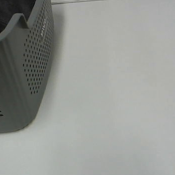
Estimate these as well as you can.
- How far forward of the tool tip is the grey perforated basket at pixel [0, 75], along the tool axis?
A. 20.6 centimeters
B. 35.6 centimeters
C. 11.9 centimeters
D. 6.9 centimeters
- A. 20.6 centimeters
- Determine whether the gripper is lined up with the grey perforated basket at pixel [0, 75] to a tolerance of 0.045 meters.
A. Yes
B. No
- B. No
